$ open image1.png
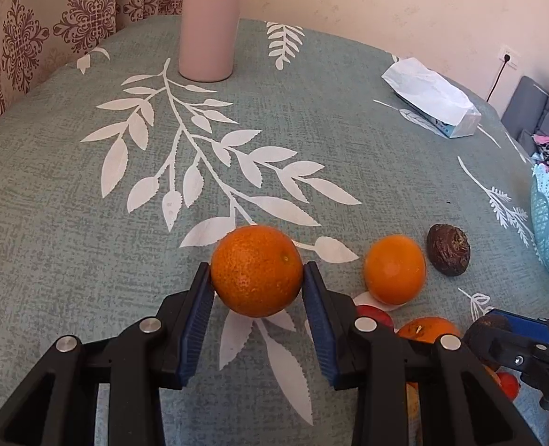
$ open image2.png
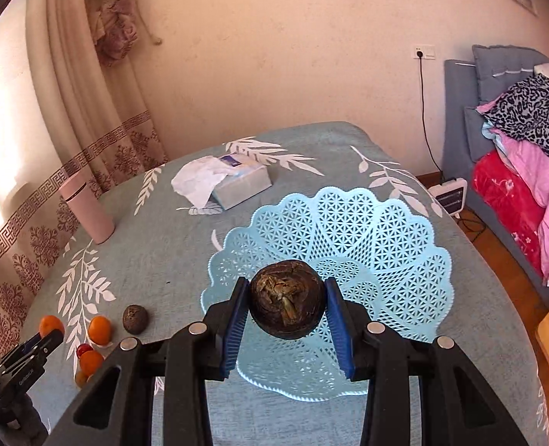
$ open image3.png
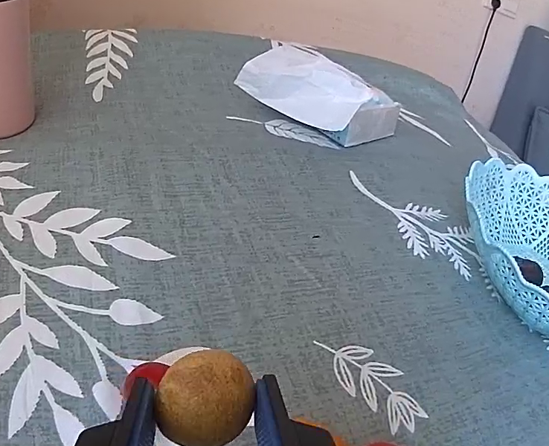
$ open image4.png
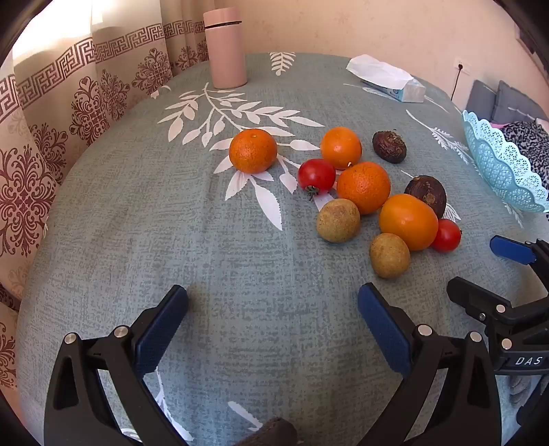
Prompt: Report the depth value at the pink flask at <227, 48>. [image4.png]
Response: 25.2cm

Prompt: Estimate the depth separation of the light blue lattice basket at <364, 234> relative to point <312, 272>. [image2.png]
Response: 12.8cm

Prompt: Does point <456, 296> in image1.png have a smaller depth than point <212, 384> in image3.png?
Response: no

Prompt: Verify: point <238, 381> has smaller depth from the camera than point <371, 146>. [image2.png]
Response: yes

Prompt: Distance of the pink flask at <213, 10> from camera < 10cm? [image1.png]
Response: no

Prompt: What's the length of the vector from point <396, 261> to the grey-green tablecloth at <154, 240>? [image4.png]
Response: 15.4cm

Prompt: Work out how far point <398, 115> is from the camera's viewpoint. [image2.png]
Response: 112.7cm

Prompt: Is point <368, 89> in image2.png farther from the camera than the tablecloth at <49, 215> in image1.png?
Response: yes

